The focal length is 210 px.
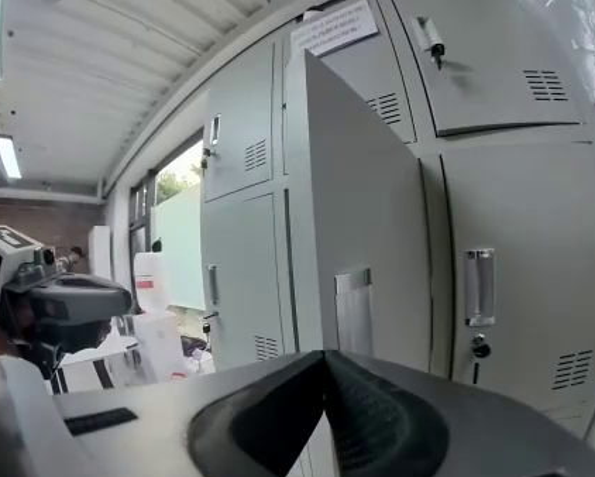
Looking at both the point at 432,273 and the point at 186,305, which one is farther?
the point at 186,305

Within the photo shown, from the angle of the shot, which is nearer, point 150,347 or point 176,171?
point 150,347

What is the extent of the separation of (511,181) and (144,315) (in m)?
2.112

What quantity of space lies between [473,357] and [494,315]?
71 millimetres

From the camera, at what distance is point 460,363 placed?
0.232m

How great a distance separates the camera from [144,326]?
1.383 m

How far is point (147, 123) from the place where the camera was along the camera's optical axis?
2.043 m

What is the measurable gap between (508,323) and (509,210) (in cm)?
16.0

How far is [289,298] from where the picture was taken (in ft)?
1.378

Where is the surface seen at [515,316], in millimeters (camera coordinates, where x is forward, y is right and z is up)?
(194, 297, -108)

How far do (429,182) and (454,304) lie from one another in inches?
7.29

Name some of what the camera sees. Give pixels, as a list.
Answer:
- door [358,219]

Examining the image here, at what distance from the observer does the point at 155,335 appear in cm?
143.4

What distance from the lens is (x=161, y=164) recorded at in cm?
273.6

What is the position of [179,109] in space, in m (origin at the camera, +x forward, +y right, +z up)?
(1.797, -1.163, 1.243)

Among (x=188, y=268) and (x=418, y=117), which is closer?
(x=418, y=117)

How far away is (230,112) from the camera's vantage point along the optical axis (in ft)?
1.866

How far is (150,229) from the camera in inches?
110.41
